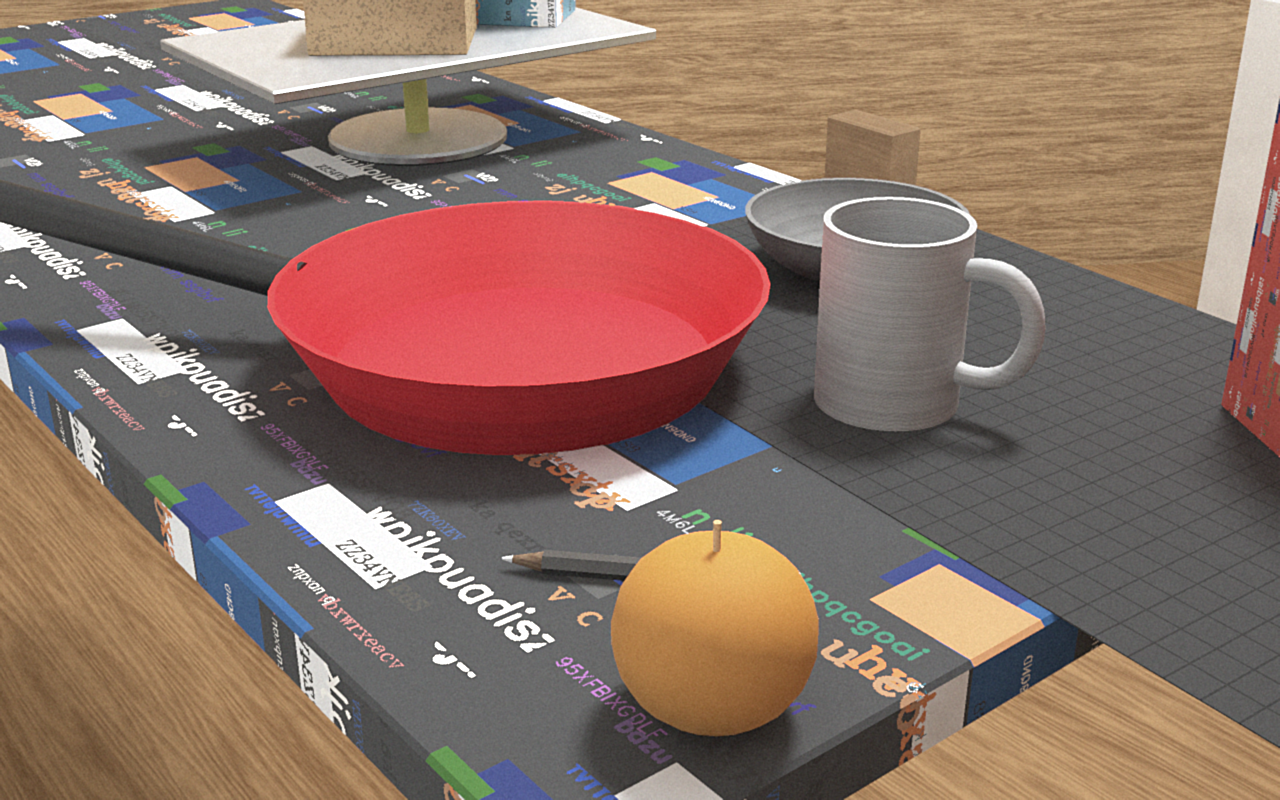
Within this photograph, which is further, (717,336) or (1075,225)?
(1075,225)

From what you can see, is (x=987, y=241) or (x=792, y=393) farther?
(x=987, y=241)

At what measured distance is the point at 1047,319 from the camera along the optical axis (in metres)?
0.790

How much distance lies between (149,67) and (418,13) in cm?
42.3

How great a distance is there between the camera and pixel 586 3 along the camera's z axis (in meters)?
2.925

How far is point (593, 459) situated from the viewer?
2.134 ft

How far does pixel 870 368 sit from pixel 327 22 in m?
0.513

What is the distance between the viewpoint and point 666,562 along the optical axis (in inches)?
18.32

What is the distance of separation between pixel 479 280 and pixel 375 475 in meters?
0.206

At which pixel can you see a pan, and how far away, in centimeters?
(477,313), 78.7 centimeters

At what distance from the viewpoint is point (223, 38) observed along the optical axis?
3.452 feet

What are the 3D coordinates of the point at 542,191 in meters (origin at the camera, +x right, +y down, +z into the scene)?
(-0.065, -0.139, 0.989)

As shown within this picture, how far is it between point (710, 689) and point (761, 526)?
0.157 metres

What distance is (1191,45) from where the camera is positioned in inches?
123.90

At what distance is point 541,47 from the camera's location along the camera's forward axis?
102.6 centimetres

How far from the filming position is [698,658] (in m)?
0.447

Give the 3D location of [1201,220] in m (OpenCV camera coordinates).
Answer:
(1.258, -0.402, 3.331)

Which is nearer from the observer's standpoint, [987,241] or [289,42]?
[987,241]
